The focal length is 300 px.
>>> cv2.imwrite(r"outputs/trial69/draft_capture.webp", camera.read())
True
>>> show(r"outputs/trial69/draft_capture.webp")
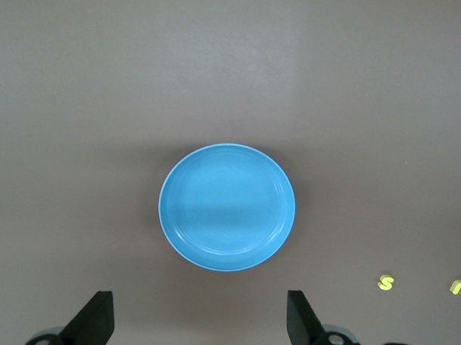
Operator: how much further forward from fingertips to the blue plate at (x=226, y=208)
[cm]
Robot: about 28.2 centimetres
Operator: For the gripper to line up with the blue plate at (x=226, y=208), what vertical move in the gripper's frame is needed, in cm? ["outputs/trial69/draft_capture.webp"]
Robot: up by 0.4 centimetres
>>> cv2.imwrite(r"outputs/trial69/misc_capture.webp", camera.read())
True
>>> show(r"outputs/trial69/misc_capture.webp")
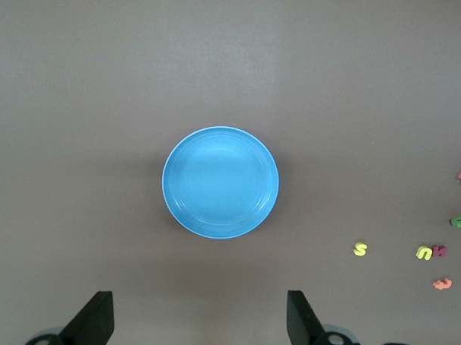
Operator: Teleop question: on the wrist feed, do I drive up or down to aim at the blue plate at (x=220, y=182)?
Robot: up
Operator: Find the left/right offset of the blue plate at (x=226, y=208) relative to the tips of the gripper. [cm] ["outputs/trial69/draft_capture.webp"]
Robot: right by 2.1 centimetres
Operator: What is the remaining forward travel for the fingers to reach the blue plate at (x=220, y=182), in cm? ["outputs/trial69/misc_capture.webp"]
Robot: about 35.7 centimetres
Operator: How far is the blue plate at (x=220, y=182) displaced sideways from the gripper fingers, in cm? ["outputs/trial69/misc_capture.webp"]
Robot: right by 1.0 centimetres
